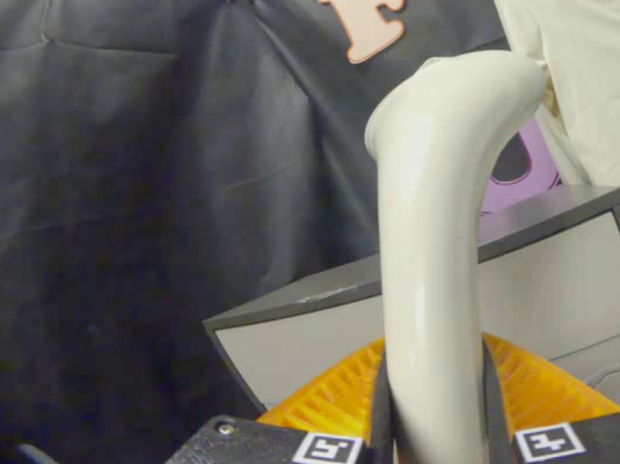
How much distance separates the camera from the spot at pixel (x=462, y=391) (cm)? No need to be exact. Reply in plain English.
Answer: About 10 cm from the camera.
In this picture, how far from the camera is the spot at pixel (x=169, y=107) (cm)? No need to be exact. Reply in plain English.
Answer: Estimated at 71 cm.
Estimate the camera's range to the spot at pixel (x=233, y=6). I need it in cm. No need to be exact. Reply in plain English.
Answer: I'd estimate 94 cm.
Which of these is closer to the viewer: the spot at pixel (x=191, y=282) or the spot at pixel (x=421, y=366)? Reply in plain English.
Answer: The nearer one is the spot at pixel (x=421, y=366).
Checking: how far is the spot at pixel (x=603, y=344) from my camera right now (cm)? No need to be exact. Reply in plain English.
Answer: 26 cm from the camera.
